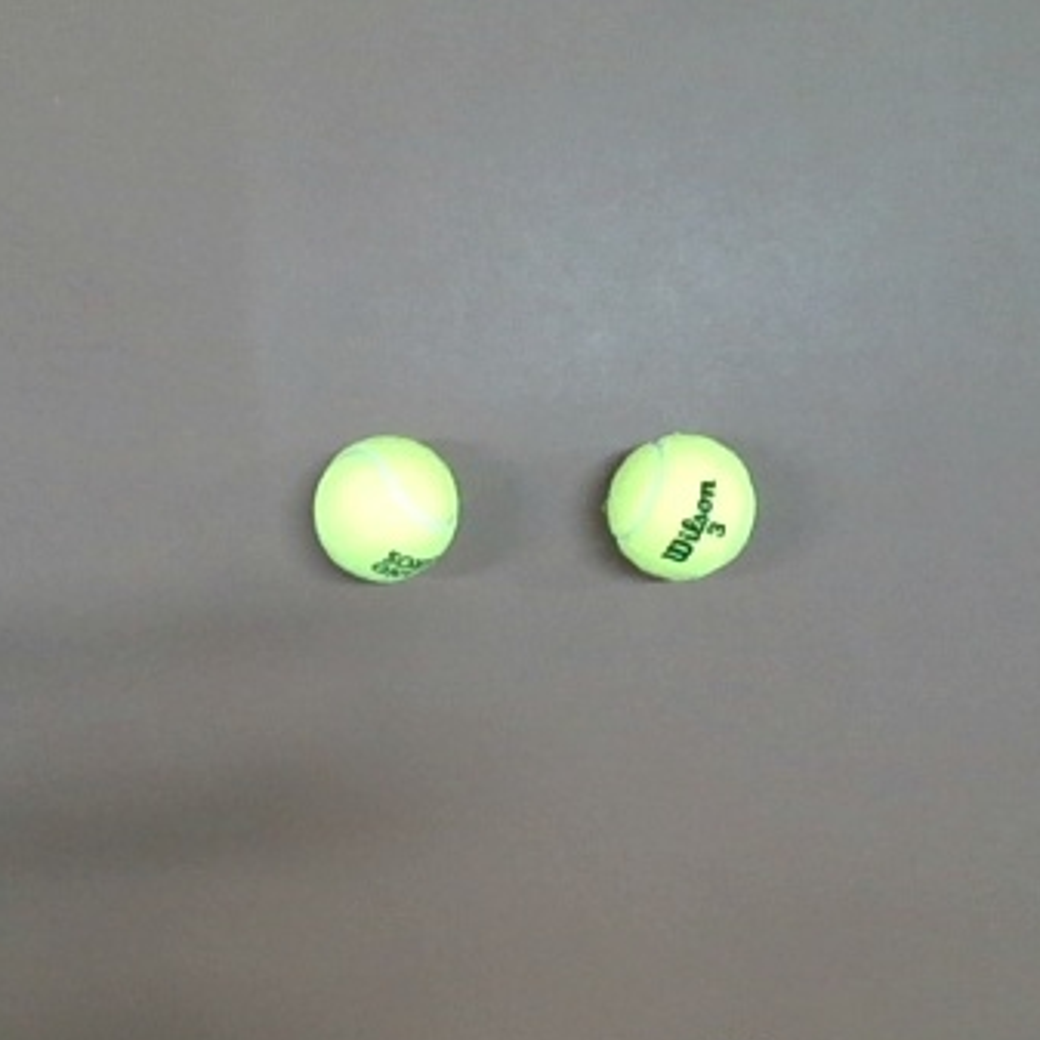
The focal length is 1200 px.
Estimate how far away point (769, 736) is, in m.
0.612
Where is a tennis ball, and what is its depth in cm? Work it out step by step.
Pixel: (384, 507)
Edge pixels: (387, 436), (387, 581)
Span in pixels = 581 - 436 = 145 px
True span: about 6.6 cm
Depth = focal length * true span / span in pixels = 1200 * 6.6 / 145 = 54.6 cm
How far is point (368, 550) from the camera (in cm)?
54.3
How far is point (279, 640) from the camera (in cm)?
60.6
